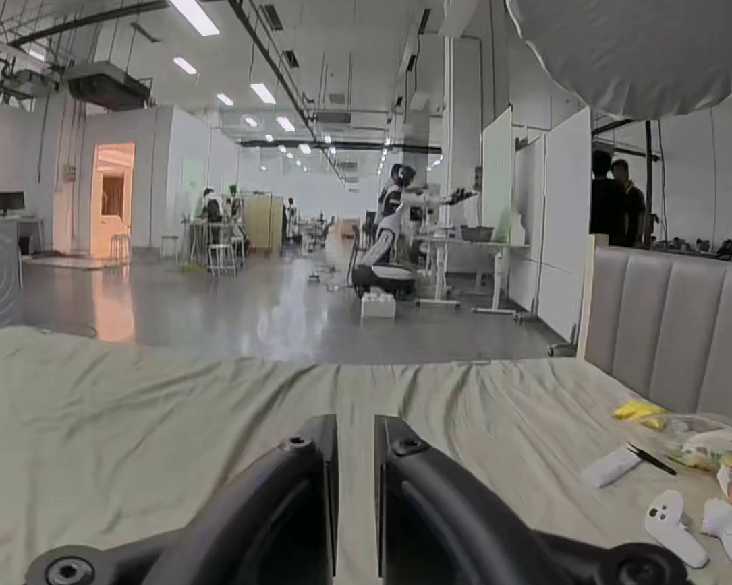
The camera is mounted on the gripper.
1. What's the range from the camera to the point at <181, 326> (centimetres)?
310.9 cm from the camera.
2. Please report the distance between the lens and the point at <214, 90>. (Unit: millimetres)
The depth is 6808 mm.
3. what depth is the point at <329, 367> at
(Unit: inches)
Depth: 39.5 in.
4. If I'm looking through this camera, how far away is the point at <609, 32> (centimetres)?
About 78.8 cm from the camera.
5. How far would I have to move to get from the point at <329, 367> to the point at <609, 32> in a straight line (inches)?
I'd say 49.6 in.
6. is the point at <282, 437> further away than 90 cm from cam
no
